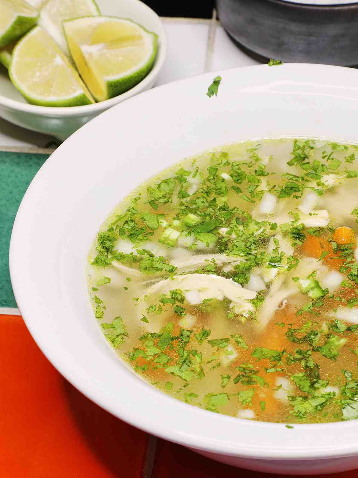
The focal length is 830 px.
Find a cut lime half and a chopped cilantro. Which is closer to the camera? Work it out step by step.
Cut lime half: pixel (109, 53), depth ≈ 46.8 cm
Chopped cilantro: pixel (267, 354), depth ≈ 35.8 cm
Depths: 35.8 < 46.8
Closer to the camera: chopped cilantro
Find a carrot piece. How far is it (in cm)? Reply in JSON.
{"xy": [321, 247], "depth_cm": 39.4}
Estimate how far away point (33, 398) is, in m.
0.38
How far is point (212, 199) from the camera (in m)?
0.41
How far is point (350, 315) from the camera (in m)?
0.37
